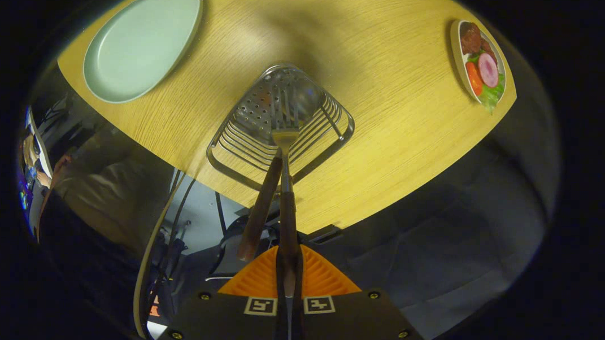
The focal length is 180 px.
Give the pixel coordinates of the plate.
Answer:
[140, 44]

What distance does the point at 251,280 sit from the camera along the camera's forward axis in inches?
3.28

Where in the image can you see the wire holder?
(249, 145)

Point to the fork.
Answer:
(286,191)

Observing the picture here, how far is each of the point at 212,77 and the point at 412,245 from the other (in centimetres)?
62.0

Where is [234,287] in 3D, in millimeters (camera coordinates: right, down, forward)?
(-35, 72, 74)

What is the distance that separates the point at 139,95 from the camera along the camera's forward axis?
0.430 feet

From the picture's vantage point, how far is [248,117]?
0.199m

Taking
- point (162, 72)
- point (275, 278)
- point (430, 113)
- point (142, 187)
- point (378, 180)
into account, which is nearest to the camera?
point (275, 278)

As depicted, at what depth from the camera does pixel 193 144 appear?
213 mm

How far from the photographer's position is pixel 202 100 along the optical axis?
17.7 cm

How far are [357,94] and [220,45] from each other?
0.556 feet

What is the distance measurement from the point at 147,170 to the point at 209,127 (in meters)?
0.402

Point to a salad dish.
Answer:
(479, 61)

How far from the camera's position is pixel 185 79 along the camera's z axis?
0.154 m

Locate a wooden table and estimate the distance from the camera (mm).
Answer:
(383, 123), 231 mm

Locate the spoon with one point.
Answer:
[261, 208]

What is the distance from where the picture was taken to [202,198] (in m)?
0.974

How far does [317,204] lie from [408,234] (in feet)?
1.109

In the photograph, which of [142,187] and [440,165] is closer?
[440,165]

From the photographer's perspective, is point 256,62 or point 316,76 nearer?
point 256,62

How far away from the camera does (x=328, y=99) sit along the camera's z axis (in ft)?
0.650

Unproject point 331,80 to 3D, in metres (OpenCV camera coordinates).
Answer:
(0.035, -0.116, 0.185)
